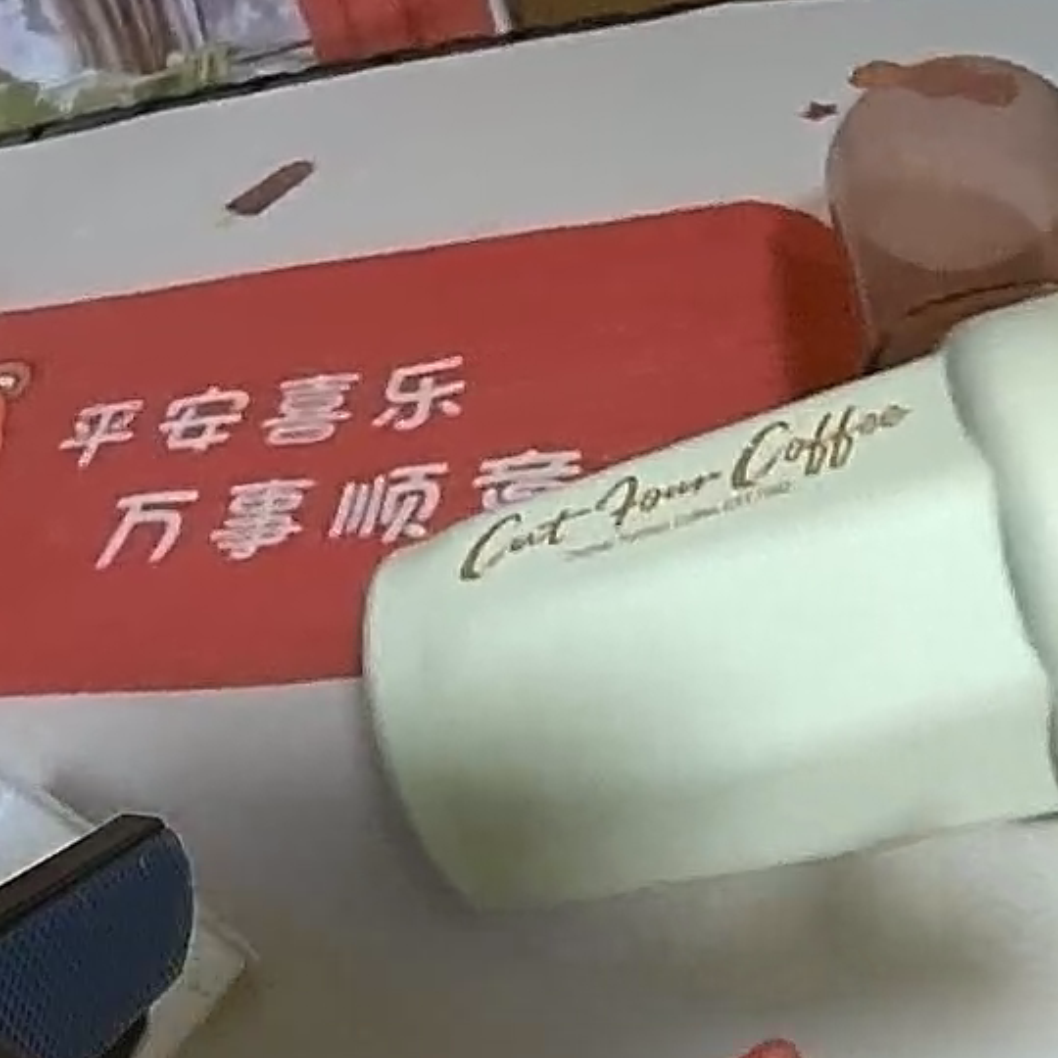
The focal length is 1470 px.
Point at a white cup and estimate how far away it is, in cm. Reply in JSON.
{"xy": [912, 600], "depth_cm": 21.2}
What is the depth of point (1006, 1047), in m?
0.23
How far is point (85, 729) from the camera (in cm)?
32.2
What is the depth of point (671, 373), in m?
0.38
